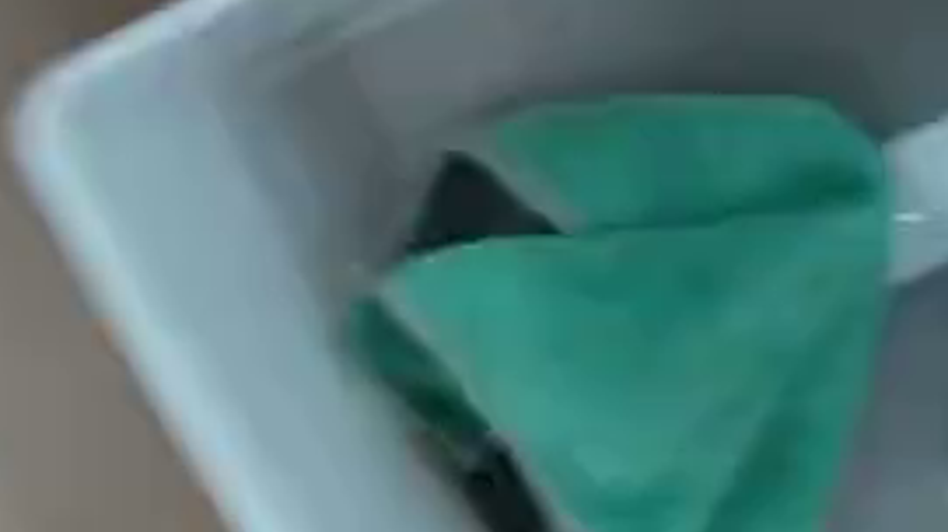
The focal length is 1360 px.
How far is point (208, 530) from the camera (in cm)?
38.8
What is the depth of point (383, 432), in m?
0.360
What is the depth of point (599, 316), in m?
0.319
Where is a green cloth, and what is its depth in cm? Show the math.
Position in the image: (669, 355)
Edges: (354, 341), (871, 356)
Span in pixels = √((871 - 354)² + (356 - 341)²) = 517 px
Actual span ≈ 13.1 cm
Depth = focal length × actual span / span in pixels = 1360 × 13.1 / 517 = 34.5 cm
